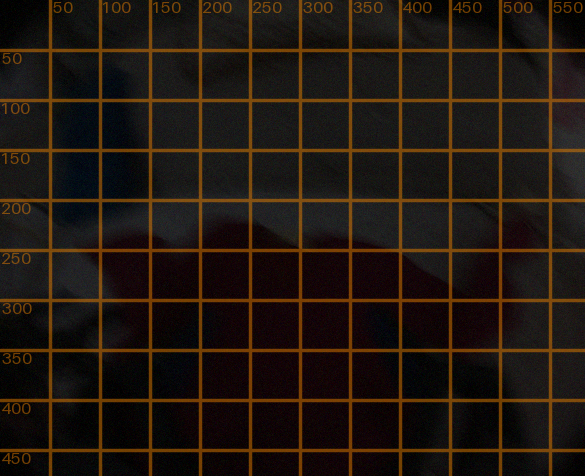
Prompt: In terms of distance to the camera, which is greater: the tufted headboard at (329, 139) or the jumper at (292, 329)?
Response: the tufted headboard

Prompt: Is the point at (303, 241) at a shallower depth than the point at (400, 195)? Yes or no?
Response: yes

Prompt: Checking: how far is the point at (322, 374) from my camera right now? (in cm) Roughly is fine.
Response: roughly 16 cm

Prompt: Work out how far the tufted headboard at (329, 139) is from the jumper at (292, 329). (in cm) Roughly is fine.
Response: roughly 30 cm

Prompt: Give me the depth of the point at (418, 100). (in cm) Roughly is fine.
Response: roughly 26 cm

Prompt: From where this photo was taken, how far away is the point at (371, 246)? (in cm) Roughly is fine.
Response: roughly 26 cm

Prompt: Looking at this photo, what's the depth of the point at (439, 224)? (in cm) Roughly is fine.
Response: roughly 29 cm

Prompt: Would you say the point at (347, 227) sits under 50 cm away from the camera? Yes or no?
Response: yes

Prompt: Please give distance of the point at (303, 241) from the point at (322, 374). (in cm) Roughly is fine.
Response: roughly 17 cm

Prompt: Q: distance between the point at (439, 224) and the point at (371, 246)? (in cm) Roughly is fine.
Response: roughly 14 cm

